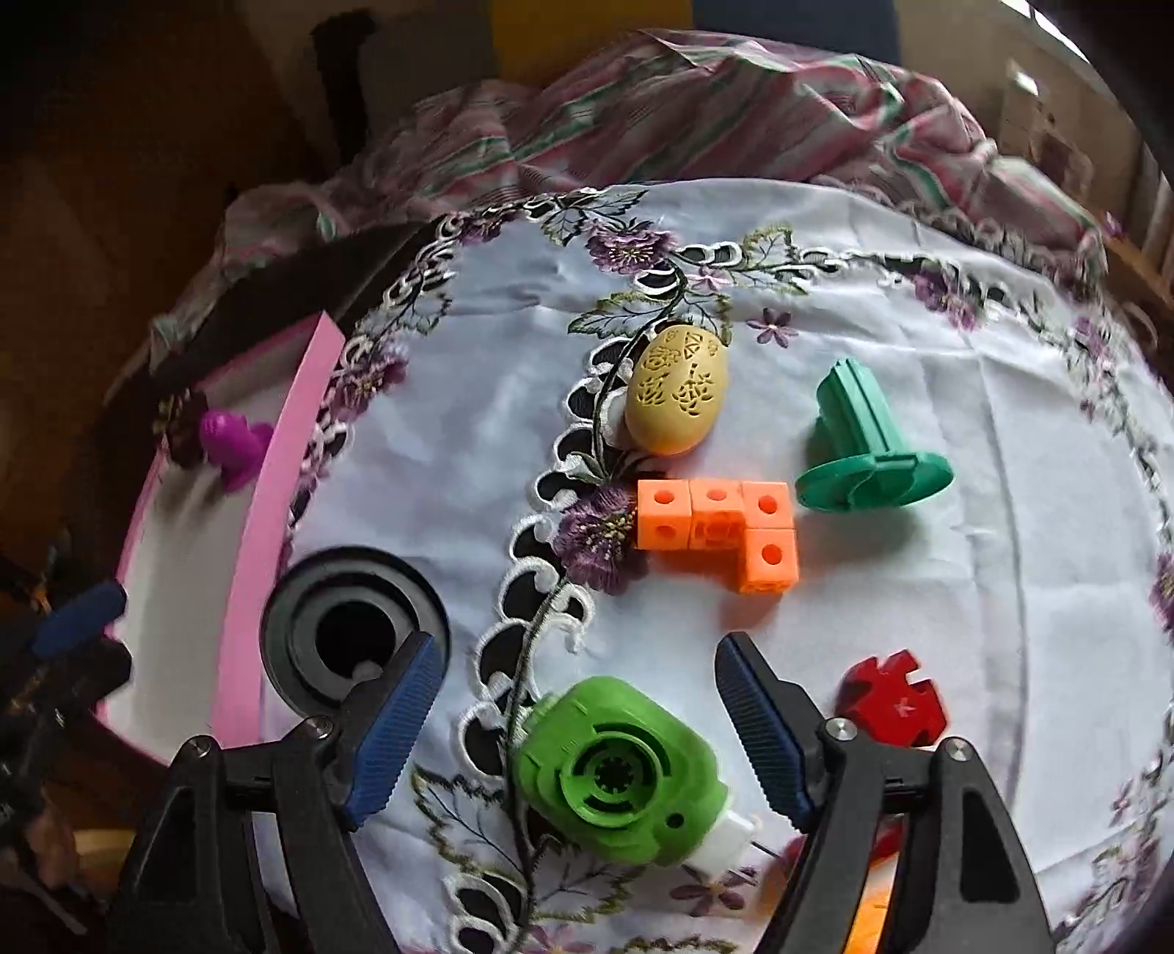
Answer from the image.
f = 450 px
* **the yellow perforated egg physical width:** 4 cm.
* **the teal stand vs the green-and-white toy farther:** The teal stand.
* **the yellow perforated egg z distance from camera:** 19 cm.
